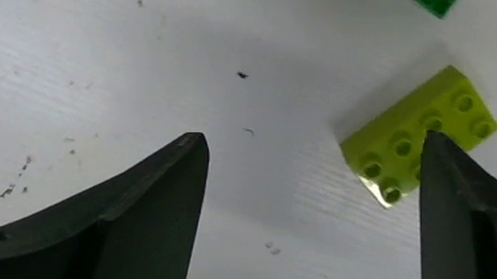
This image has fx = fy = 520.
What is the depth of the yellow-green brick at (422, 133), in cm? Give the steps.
Actual span ≈ 6.1 cm
Edge pixels: (361, 178), (478, 94)
Span in pixels = √((478 − 361)² + (178 − 94)²) = 144 px
Depth = focal length × actual span ÷ span in pixels = 520 × 6.1 ÷ 144 = 22.0 cm
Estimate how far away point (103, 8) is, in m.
0.206
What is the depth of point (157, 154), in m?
0.124
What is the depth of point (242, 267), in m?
0.256
